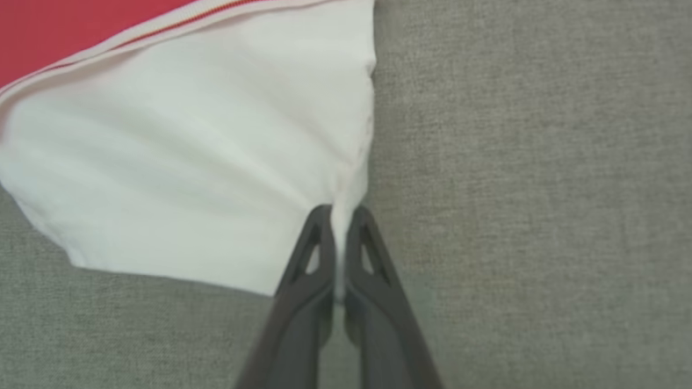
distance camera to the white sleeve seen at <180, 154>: 150 millimeters
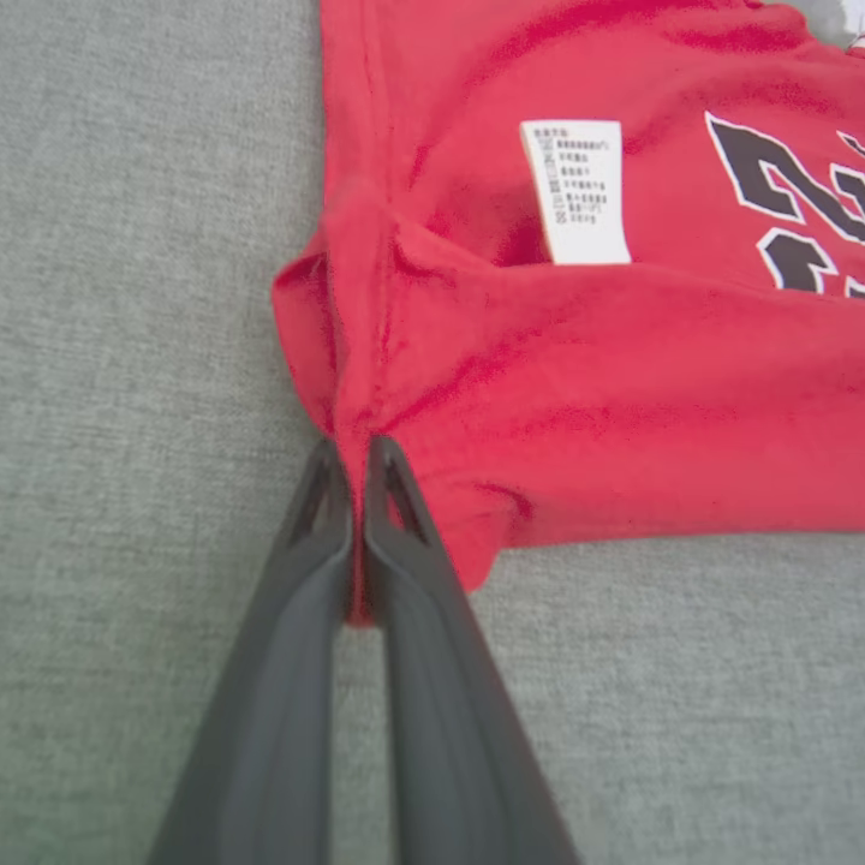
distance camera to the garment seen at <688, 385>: 144 millimeters
